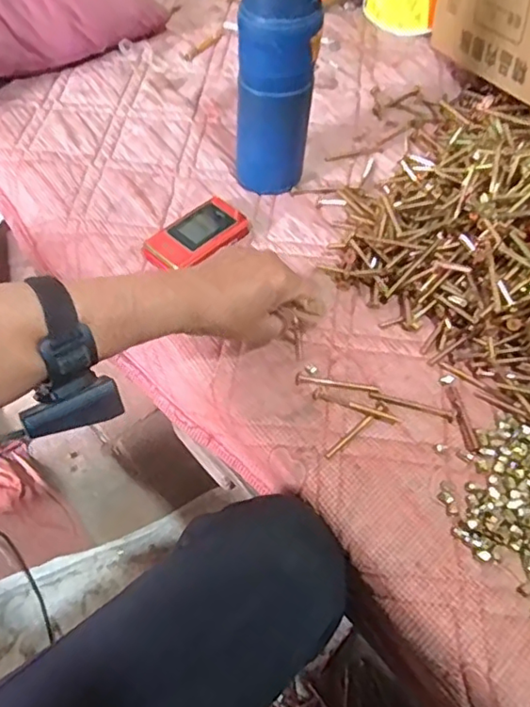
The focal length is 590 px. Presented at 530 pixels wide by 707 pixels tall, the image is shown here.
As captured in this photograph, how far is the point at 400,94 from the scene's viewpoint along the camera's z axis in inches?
30.39

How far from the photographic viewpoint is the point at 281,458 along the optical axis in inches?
18.55

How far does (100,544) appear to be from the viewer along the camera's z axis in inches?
34.19

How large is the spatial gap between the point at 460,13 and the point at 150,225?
484mm

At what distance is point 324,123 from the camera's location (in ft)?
2.398

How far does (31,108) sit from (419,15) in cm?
53.3

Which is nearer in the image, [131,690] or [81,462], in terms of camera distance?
[131,690]

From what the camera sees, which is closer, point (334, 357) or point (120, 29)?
point (334, 357)

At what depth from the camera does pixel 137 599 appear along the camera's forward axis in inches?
15.83

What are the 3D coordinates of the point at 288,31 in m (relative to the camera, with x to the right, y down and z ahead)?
(0.019, -0.281, 0.533)

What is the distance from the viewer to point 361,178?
2.211ft

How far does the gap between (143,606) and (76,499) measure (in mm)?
574

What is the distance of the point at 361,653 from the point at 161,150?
712 millimetres

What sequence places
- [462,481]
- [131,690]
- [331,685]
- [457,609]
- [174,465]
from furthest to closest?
[174,465] > [331,685] > [462,481] > [457,609] > [131,690]

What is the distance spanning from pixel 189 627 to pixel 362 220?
0.430m

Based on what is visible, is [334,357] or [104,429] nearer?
[334,357]

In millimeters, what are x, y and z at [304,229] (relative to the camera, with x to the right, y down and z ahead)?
(39, -128, 624)

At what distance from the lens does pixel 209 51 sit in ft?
2.663

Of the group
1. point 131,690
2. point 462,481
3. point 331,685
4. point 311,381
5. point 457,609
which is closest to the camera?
point 131,690

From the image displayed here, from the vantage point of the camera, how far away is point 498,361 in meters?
0.529

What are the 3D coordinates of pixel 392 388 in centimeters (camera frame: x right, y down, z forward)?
(10.7, 3.0, 51.2)

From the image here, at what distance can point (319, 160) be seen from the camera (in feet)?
2.281

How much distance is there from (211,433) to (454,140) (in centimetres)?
42.6
